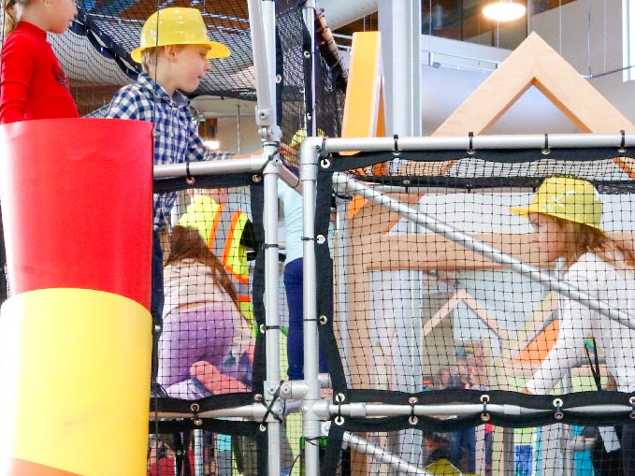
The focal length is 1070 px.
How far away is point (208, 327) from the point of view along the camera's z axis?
139 inches

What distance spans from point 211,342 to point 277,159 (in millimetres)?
648

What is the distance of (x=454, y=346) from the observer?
136 inches

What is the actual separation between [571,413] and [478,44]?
15434mm

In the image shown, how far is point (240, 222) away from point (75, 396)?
856 mm

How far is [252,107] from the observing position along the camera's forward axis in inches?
292

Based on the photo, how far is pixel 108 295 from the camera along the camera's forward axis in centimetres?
306

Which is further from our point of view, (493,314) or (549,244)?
(493,314)

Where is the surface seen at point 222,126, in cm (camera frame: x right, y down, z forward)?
(-135, -159, 1550)

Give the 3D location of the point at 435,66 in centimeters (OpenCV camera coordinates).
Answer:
(162, -235, 1466)

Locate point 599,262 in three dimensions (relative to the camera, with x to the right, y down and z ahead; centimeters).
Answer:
(90, 8, 337)

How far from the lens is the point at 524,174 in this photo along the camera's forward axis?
3802mm

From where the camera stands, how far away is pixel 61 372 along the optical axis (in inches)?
117

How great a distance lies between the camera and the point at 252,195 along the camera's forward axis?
131 inches

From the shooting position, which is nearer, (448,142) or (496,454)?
(448,142)

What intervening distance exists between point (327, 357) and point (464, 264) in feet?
2.43

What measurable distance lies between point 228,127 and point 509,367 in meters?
11.8

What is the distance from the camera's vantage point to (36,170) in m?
3.10

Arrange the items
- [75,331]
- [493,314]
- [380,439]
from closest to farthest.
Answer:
[75,331]
[380,439]
[493,314]

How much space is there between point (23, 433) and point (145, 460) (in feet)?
1.10

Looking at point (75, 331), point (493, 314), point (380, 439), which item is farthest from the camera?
point (493, 314)

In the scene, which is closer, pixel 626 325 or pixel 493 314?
pixel 626 325

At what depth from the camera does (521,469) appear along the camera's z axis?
3.88 meters
